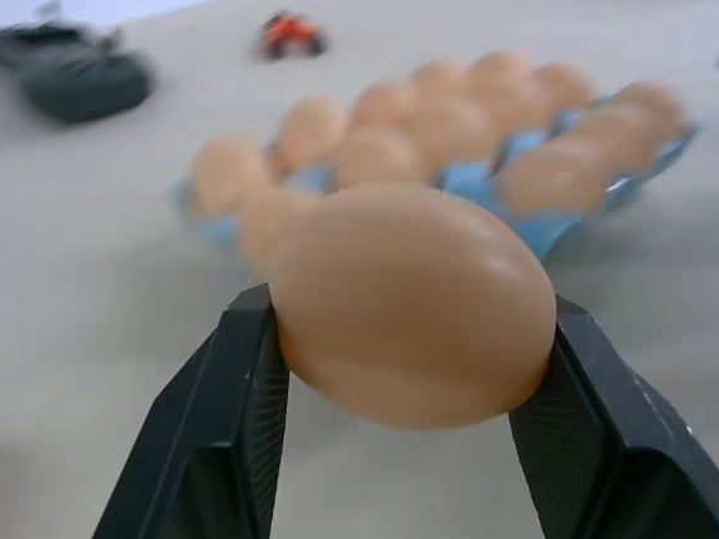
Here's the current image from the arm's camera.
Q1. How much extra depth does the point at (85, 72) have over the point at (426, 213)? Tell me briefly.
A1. About 29.0 cm further away.

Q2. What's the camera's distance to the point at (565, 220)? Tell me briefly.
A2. Around 19.1 cm.

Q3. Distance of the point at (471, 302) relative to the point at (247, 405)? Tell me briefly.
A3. Roughly 3.4 cm in a straight line.

